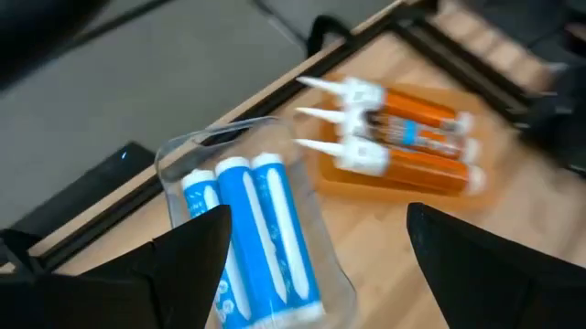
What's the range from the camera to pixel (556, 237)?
46.1cm.

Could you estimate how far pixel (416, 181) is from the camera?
41.1cm.

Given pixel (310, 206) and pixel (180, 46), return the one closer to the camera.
Pixel (310, 206).

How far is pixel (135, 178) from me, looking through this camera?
41.8cm.

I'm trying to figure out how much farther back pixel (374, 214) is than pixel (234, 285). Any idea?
10.3cm.

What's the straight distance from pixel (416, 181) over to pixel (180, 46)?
161.8cm.

